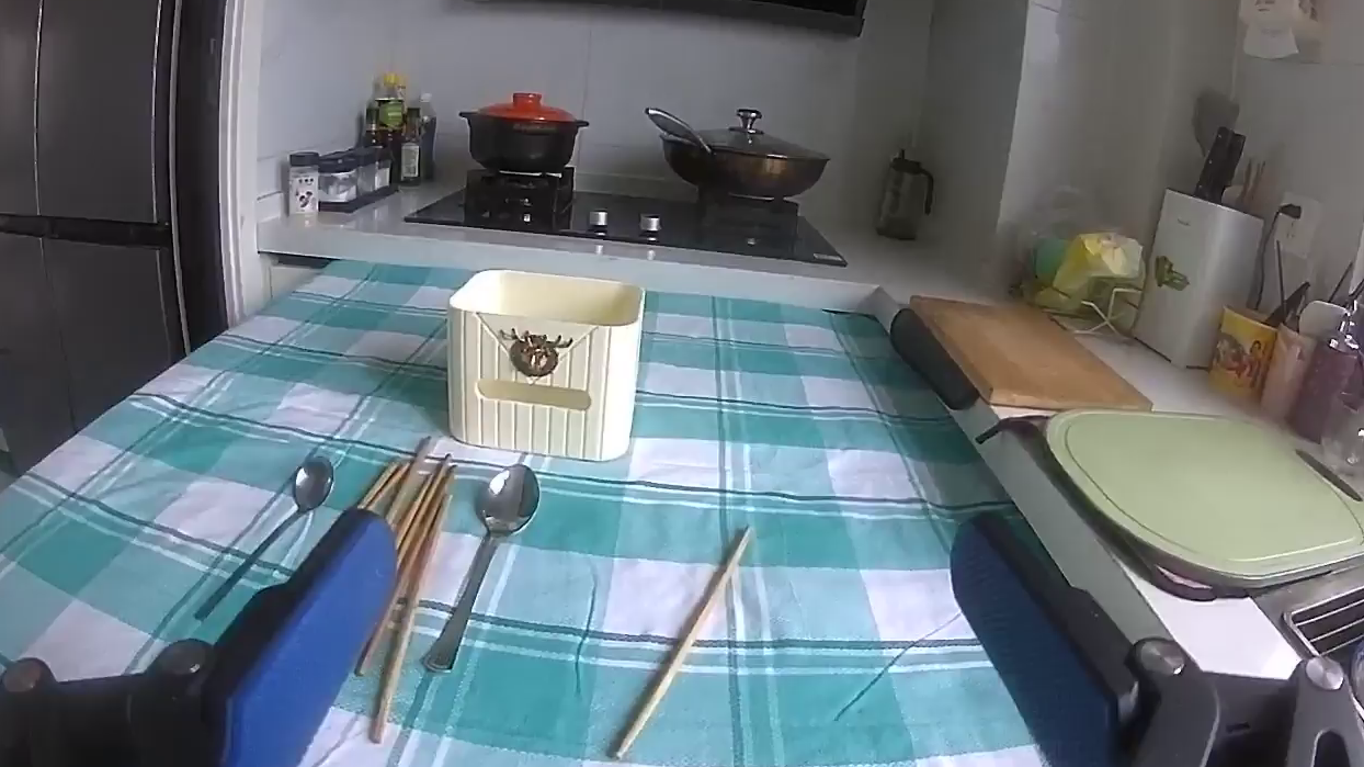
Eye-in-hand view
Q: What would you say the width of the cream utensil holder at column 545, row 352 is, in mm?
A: 158 mm
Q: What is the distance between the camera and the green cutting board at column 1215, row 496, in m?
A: 0.425 m
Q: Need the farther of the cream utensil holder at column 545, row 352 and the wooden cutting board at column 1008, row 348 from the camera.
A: the wooden cutting board
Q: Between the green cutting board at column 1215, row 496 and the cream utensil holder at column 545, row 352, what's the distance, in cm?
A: 59.6 cm
